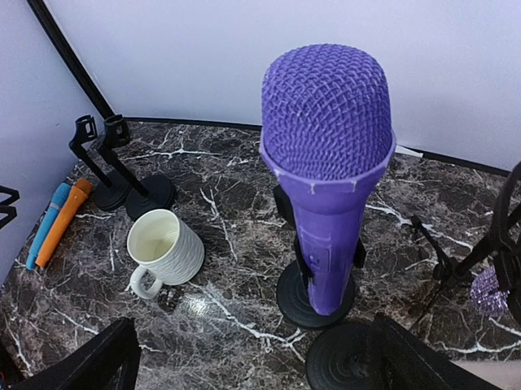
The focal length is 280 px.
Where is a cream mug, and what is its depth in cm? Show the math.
Location: (159, 225)
Endpoints: (142, 215), (176, 284)
Apparent size = √((176 − 142)² + (284 − 215)²) = 77 px
True size ≈ 11.8 cm
Distance from the camera = focal length × true size ÷ apparent size = 280 × 11.8 ÷ 77 = 42.9 cm
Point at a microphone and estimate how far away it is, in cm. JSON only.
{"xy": [60, 195], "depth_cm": 57.8}
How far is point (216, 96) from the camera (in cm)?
58.8
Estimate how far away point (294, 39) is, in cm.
40.8
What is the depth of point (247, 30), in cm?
42.3
